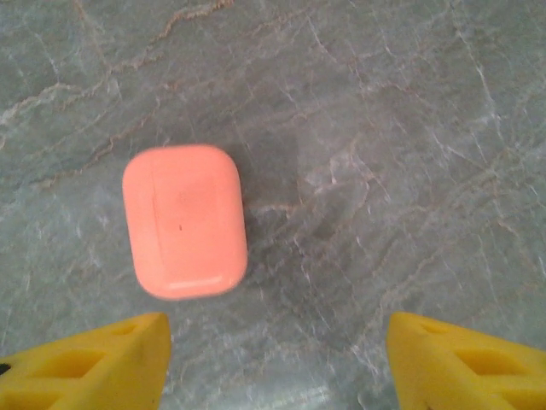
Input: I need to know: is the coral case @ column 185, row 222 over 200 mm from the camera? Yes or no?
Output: No
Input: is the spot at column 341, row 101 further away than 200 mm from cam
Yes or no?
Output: No
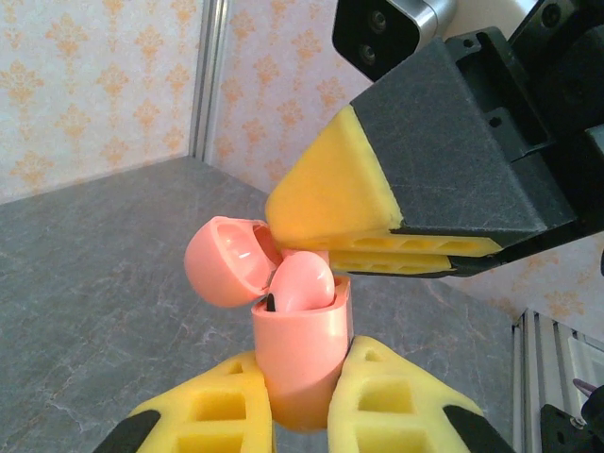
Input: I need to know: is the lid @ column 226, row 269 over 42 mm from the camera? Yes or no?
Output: Yes
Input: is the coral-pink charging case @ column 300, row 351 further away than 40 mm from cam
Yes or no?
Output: Yes
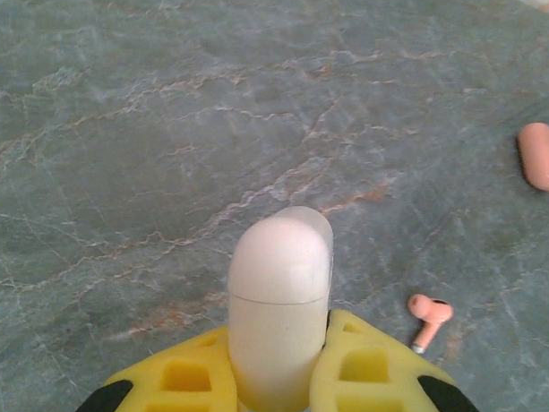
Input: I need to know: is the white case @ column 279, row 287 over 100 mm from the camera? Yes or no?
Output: No
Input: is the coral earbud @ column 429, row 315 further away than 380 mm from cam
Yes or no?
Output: No
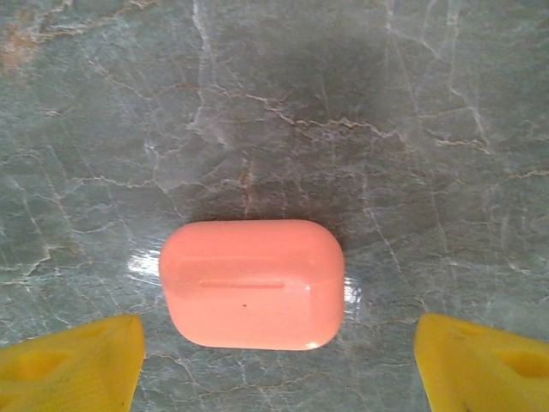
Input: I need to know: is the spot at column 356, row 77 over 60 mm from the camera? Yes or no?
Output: Yes
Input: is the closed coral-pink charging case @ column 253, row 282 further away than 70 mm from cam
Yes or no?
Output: Yes
